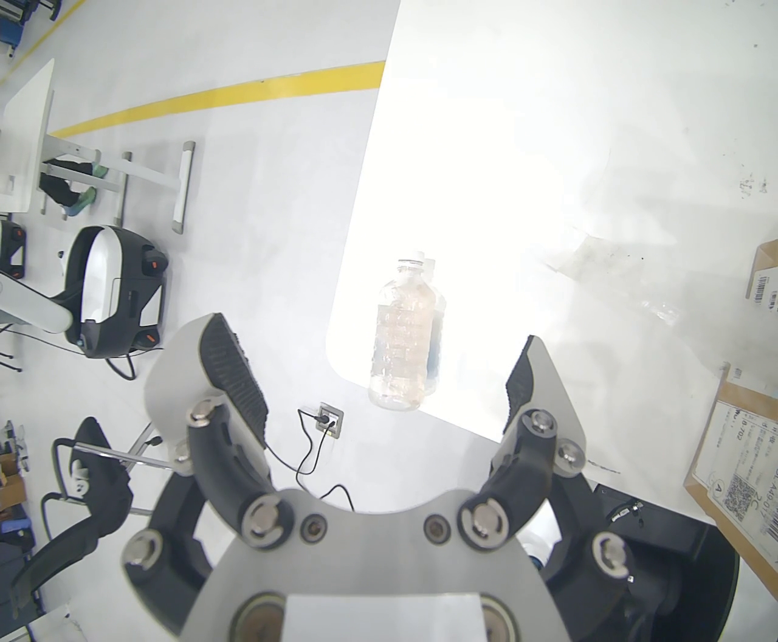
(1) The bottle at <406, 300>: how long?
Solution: 19.1 centimetres
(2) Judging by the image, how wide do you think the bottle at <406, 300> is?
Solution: 6.3 centimetres
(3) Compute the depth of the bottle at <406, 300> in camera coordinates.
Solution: 35.2 centimetres
